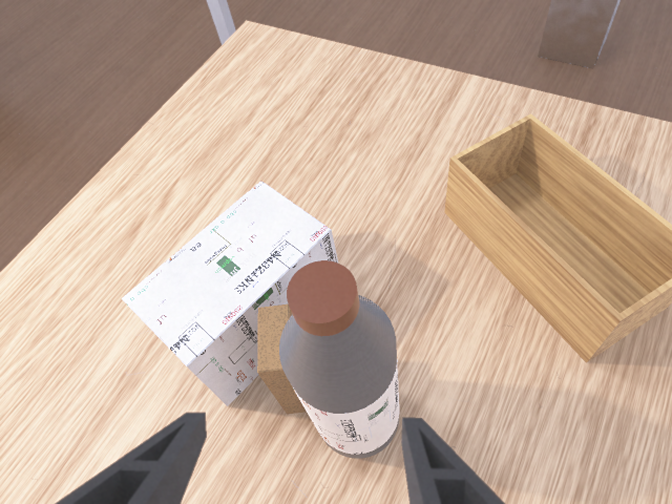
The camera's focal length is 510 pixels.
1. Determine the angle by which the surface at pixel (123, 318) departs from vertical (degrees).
About 90 degrees
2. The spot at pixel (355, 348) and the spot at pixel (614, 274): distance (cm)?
About 27 centimeters
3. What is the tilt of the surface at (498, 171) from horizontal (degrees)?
About 90 degrees
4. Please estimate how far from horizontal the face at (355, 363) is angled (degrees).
About 65 degrees
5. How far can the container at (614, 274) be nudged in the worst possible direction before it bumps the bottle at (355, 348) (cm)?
About 13 centimeters
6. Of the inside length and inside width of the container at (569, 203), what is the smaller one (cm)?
About 7 centimeters
